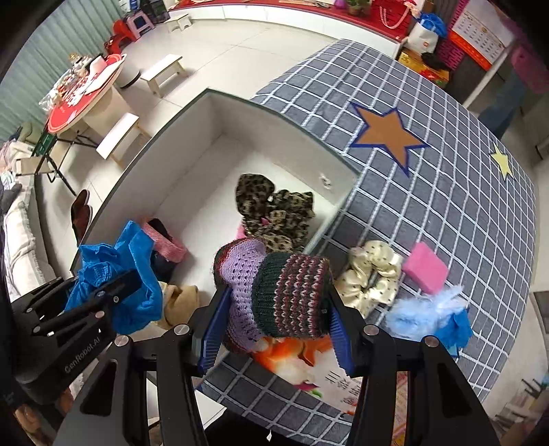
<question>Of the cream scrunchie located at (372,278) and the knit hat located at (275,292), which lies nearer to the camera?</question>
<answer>Looks like the knit hat.</answer>
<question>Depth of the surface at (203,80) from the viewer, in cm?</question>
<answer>Looks like 105.6 cm.</answer>
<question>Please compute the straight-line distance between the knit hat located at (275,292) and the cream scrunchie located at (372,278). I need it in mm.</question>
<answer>About 181 mm, straight-line.</answer>
